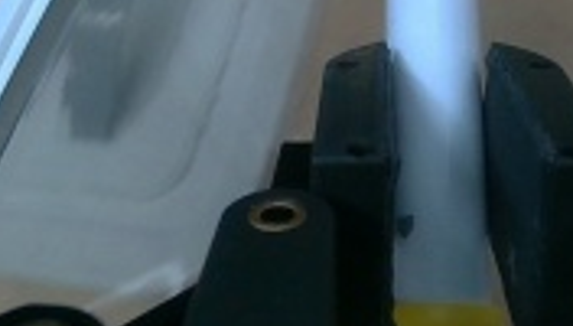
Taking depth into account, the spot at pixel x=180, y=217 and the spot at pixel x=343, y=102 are 21 centimetres apart.
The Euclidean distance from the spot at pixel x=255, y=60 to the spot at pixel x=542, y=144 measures 25 centimetres.
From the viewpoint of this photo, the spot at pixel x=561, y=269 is 8 centimetres away.
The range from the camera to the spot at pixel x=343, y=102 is 9 centimetres.
